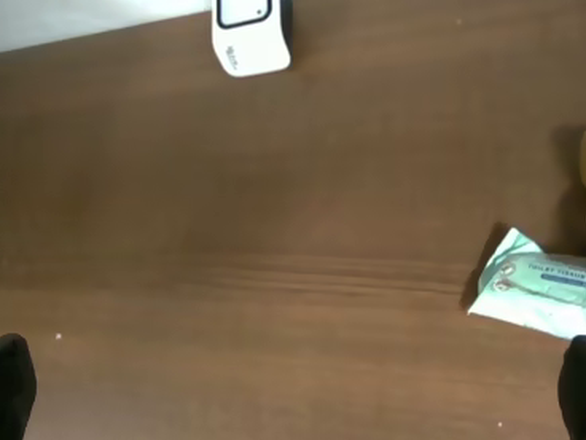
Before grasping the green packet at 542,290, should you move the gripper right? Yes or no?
Yes.

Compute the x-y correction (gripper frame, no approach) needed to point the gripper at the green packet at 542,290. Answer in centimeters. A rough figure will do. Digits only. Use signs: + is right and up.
[19, -17]

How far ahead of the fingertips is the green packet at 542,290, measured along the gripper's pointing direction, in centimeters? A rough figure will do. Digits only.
25

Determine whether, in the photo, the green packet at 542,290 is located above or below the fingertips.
Above.

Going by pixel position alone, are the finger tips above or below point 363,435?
Above.

